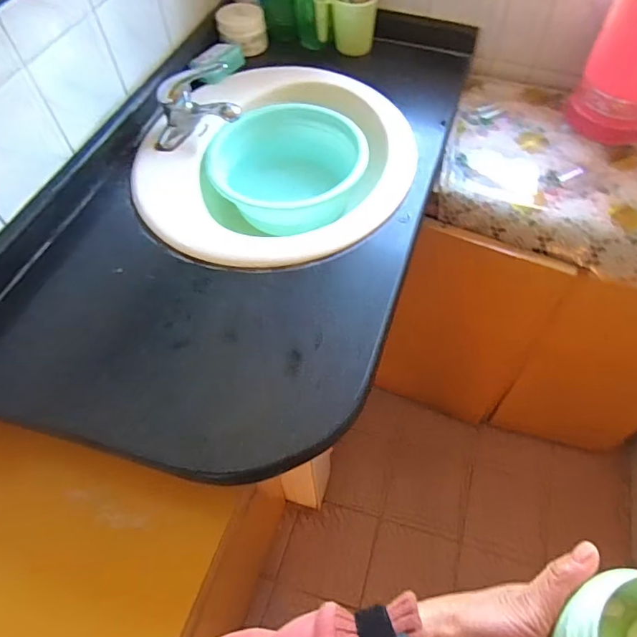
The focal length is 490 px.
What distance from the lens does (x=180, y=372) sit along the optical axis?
1.970 feet

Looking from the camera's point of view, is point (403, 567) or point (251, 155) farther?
point (403, 567)

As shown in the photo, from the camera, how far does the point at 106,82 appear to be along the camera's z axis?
75.4 centimetres

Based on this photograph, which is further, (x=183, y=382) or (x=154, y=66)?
(x=154, y=66)

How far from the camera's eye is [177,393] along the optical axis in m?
0.59

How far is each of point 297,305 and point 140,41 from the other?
51.6 centimetres

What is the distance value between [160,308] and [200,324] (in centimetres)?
5.8

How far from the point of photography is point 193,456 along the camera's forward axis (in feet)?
1.77

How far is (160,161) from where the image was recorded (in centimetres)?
78.6

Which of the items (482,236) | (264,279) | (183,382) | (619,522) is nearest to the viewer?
(183,382)

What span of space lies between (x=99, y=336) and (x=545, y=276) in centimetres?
71.3

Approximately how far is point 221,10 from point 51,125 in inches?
17.58

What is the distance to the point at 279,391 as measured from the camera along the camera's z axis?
0.58 m

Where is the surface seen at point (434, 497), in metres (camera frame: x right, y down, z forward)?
(0.290, 0.442, 1.189)

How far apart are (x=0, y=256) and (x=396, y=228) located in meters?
0.53

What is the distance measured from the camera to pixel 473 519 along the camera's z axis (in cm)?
116.5

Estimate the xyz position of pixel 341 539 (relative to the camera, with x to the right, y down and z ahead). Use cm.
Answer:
(5.7, 51.8, 115.1)

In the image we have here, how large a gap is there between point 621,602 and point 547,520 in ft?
3.21

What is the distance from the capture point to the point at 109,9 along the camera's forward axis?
72.1 cm

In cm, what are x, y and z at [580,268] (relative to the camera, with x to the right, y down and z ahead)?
(42.3, -8.1, 74.9)

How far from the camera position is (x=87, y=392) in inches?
23.40

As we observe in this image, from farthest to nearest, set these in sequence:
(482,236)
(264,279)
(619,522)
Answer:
(619,522) → (482,236) → (264,279)

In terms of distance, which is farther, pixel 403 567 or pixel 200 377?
pixel 403 567
